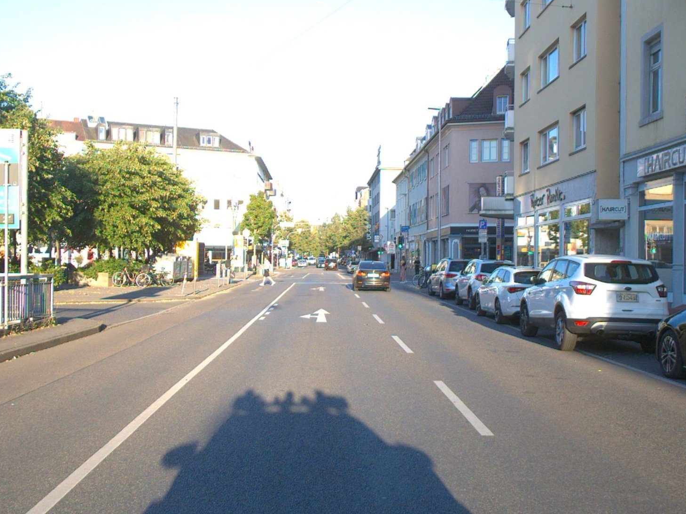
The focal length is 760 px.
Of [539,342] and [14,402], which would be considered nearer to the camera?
[14,402]

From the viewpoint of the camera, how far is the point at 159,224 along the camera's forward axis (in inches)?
1679

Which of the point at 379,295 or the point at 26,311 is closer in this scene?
the point at 26,311

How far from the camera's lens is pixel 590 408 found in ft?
26.1

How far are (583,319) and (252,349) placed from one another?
565 centimetres

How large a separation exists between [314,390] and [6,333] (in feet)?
26.5

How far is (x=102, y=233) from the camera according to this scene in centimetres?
3729

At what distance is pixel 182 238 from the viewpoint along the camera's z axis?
160 ft

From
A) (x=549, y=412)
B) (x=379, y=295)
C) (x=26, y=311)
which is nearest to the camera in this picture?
(x=549, y=412)

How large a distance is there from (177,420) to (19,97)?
83.0 ft

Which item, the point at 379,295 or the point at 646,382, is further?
the point at 379,295

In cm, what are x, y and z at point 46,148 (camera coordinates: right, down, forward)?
(-1121, -393, 2871)

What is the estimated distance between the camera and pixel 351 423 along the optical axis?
23.5 feet

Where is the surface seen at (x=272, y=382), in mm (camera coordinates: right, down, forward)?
(-877, 1480, 9398)

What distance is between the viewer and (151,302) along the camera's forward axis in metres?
27.9

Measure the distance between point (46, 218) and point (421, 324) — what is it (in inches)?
715

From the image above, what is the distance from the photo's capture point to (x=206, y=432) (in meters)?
6.78

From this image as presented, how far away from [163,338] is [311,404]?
7850 millimetres

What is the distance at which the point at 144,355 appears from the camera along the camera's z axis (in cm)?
1244

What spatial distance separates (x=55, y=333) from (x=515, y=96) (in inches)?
1078

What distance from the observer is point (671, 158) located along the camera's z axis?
65.5ft

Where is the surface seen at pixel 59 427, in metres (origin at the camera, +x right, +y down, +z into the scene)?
(-2.61, 1.50, 7.01)

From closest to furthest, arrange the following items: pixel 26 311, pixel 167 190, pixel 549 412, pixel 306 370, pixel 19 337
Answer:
pixel 549 412 < pixel 306 370 < pixel 19 337 < pixel 26 311 < pixel 167 190
